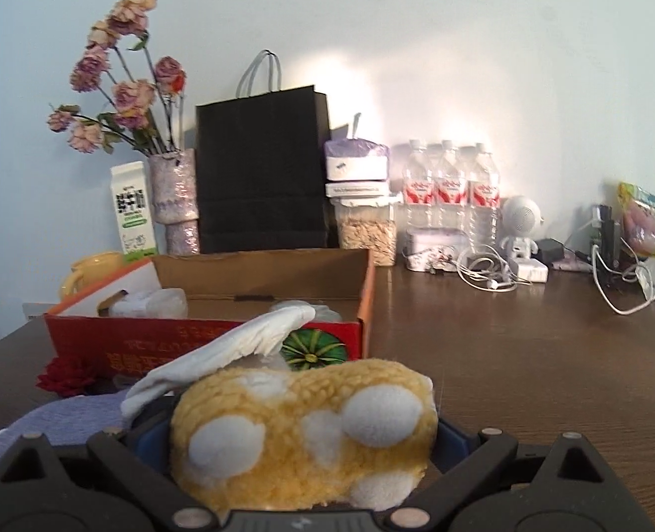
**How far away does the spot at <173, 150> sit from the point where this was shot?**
In this image, the depth of the spot at <173, 150> is roughly 672 mm.

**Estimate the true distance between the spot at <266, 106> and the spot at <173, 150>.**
In the real scene, the spot at <266, 106> and the spot at <173, 150> are separated by 208 mm, point to point.

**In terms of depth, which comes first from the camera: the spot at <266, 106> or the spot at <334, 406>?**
Of the spot at <266, 106> and the spot at <334, 406>, nearest the camera position is the spot at <334, 406>.

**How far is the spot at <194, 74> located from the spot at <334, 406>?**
The spot at <334, 406> lies at a distance from the spot at <194, 74> of about 846 mm.

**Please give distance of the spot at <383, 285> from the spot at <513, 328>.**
From the spot at <383, 285> to the spot at <513, 328> it is 208 mm.

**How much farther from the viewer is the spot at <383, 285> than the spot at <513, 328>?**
The difference in camera distance, the spot at <383, 285> minus the spot at <513, 328>, is 154 mm.

